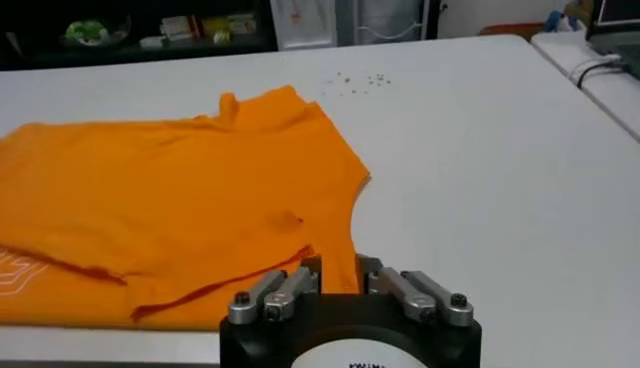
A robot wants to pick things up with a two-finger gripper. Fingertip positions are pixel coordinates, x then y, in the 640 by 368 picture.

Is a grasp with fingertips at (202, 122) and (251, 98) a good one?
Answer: Yes

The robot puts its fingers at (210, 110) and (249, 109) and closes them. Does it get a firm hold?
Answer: Yes

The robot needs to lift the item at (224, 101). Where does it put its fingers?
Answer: [[208, 109], [251, 110]]

